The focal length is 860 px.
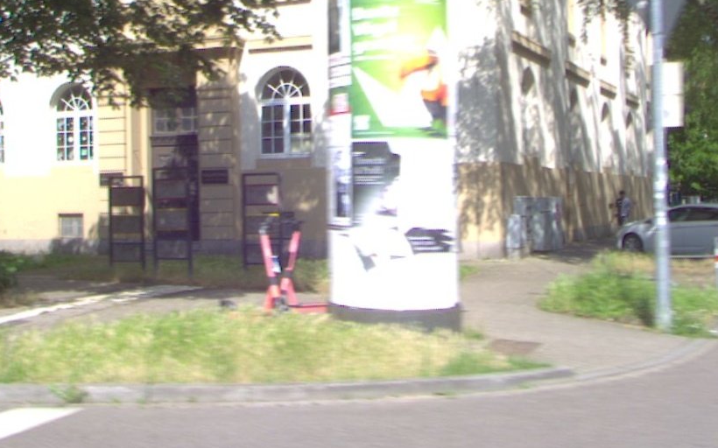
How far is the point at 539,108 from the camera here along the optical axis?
980 inches

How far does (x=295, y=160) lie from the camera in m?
22.6

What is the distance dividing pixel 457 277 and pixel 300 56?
1416cm

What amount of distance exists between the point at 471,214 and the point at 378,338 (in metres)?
13.7

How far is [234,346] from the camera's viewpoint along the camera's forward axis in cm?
721

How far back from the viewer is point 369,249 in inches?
347

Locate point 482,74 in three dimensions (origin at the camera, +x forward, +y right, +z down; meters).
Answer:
(20.92, 2.96, -3.47)

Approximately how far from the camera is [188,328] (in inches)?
317

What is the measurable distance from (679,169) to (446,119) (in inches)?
2184

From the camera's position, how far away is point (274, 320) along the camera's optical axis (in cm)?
860

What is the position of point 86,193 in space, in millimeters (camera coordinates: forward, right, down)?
(24460, -7899, -834)

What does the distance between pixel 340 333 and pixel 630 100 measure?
3168 cm

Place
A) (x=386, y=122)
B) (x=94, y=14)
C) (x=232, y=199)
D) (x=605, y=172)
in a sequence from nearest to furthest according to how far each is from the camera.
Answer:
(x=386, y=122) → (x=94, y=14) → (x=232, y=199) → (x=605, y=172)

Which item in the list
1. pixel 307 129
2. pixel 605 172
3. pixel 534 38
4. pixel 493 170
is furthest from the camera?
pixel 605 172

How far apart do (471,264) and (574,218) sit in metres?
8.71

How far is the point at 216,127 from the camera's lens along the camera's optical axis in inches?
895

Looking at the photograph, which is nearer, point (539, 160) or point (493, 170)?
point (493, 170)

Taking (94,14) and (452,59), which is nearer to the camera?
(452,59)

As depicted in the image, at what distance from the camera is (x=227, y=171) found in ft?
74.4

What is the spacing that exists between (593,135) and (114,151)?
54.7 ft

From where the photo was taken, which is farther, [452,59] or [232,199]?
[232,199]

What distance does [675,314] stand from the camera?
1063 centimetres

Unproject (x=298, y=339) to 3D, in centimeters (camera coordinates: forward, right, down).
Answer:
(742, -52, 96)
